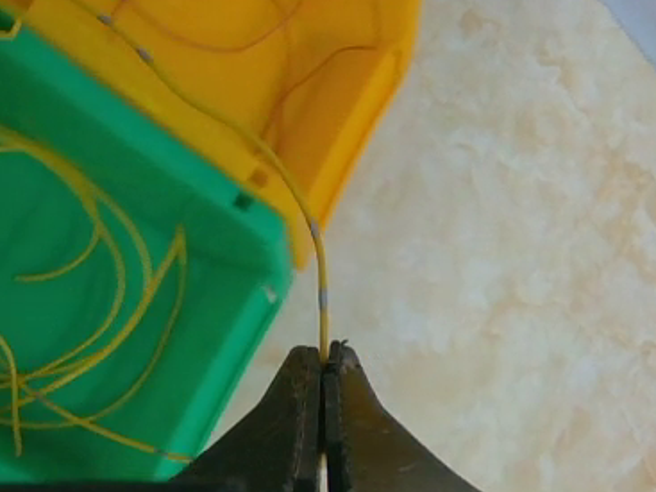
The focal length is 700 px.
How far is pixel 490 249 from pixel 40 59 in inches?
10.98

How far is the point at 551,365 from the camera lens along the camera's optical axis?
17.20 inches

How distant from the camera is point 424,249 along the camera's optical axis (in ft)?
1.251

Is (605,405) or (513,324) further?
(605,405)

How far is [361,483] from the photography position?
0.077 metres

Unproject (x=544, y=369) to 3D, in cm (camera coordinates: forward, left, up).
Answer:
(43.3, -13.5, -7.7)

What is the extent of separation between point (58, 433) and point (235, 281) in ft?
0.300

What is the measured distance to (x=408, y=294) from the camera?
37.5cm

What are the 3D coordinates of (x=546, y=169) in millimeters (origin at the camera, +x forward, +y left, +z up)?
(435, -135, 47)

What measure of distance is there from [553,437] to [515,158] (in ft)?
0.579

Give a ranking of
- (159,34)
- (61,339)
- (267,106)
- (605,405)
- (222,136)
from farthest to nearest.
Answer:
(605,405) → (267,106) → (159,34) → (61,339) → (222,136)

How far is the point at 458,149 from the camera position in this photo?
1.298 ft

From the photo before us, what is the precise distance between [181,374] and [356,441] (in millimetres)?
192

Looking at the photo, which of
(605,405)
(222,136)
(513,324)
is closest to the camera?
(222,136)

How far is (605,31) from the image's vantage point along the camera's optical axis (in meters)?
0.469

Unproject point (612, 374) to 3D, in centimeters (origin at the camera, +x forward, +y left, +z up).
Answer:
(47.0, -19.2, -8.7)

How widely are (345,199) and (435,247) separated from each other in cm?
6.4

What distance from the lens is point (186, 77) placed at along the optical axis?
30.5 cm

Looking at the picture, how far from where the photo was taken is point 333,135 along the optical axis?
0.300 meters

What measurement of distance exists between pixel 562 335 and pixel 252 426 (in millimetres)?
381

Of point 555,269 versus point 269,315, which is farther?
point 555,269

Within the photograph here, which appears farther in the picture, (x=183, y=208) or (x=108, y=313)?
(x=108, y=313)

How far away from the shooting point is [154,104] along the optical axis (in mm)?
218
